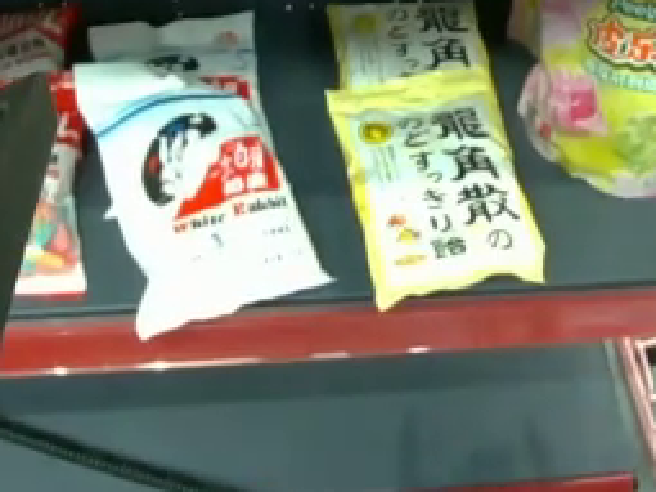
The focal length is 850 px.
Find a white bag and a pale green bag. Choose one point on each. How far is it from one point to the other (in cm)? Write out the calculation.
White bag: at (196, 171), depth: about 58.0 cm
Pale green bag: at (631, 42), depth: about 55.6 cm
Difference in the image plane: about 30.3 cm
Depth difference = 58.0 - 55.6 = 2.4 cm
Straight-line distance = sqrt(difference in the image plane^2 + depth difference^2) = sqrt(30.3^2 + 2.4^2) = 30.4 cm
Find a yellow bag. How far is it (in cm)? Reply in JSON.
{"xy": [441, 158], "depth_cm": 62.3}
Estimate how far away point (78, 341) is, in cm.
55.8
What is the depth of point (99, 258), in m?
0.591
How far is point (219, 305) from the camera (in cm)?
54.8
